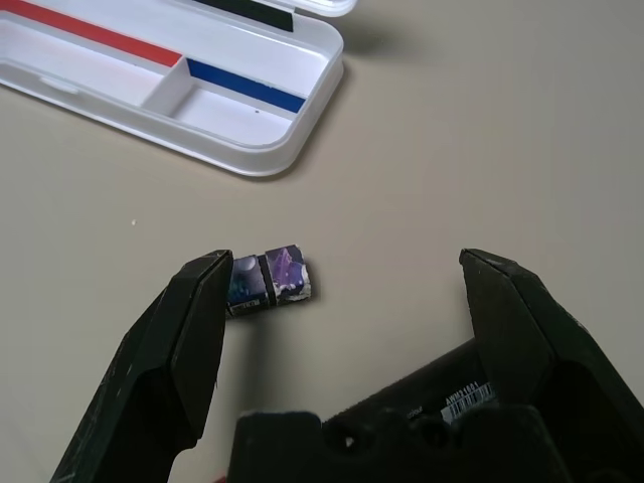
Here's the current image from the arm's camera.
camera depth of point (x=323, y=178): 158 millimetres.
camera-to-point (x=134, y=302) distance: 133 millimetres.
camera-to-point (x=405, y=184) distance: 158 millimetres.
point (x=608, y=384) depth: 68 millimetres.
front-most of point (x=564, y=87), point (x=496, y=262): Point (x=496, y=262).
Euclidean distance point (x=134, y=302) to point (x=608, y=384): 129 millimetres.
